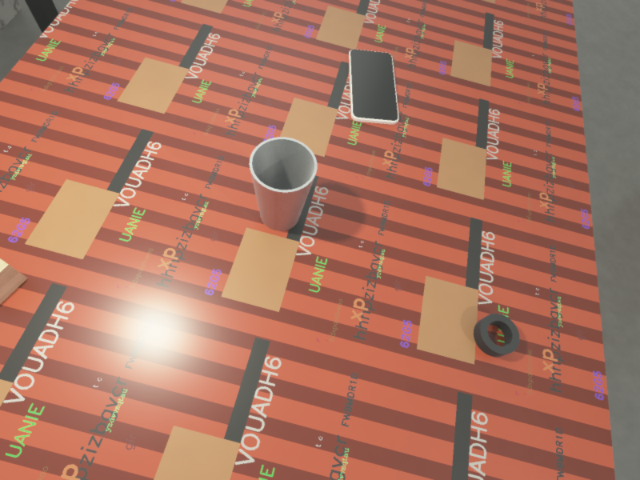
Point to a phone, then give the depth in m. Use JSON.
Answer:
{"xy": [373, 87], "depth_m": 0.688}

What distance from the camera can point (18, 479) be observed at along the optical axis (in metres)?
0.401

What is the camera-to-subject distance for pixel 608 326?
5.108ft

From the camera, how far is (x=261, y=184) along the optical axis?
45.2 cm

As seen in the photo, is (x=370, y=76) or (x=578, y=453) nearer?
(x=578, y=453)

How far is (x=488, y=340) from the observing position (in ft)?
1.653

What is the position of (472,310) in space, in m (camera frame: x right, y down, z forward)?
(0.199, 0.093, 0.539)

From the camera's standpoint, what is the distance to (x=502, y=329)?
1.732ft

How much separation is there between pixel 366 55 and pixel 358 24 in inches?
3.66

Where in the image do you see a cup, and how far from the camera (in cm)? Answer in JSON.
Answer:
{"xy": [282, 173], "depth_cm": 53.3}

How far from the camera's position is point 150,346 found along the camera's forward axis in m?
0.471

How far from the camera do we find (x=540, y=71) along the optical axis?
2.535ft

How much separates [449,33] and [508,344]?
1.954 feet

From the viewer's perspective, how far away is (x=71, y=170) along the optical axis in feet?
1.832

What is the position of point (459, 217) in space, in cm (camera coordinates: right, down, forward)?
(20.4, -3.3, 60.3)

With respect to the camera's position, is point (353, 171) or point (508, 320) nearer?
point (508, 320)

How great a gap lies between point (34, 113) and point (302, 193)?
429 millimetres

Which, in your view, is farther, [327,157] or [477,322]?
[327,157]

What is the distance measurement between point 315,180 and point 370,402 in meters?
0.308
